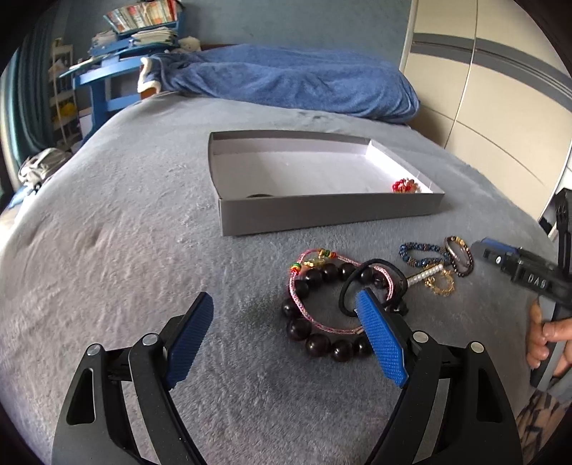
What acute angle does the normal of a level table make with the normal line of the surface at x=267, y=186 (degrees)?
1
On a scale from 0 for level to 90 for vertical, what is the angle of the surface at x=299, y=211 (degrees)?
86
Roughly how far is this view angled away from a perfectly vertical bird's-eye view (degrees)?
49
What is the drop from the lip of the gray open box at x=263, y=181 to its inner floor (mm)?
35
